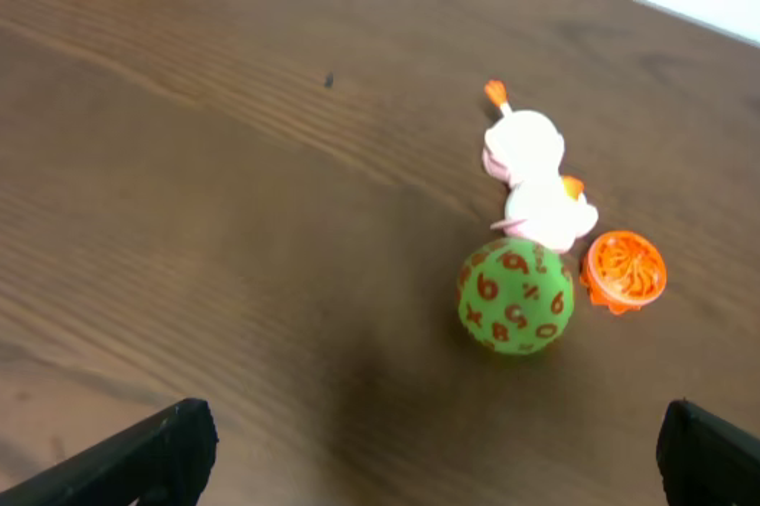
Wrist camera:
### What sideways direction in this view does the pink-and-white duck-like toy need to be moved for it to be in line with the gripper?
Left.

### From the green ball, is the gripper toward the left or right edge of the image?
Left.

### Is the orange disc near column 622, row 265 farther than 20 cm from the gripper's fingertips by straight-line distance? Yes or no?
Yes.

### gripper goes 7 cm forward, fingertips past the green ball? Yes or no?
No.

